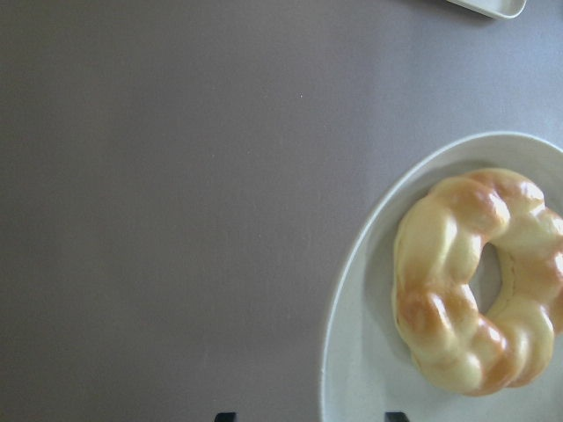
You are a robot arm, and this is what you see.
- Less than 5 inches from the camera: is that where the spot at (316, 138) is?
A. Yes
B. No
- B
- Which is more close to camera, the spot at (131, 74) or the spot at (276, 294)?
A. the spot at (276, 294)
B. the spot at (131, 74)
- B
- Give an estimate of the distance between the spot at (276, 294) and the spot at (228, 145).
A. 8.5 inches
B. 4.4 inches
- B
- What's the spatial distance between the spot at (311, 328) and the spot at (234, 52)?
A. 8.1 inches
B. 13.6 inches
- A
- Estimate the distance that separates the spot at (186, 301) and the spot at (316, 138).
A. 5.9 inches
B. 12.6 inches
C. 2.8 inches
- A
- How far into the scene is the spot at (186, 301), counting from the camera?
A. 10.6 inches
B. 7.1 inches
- A
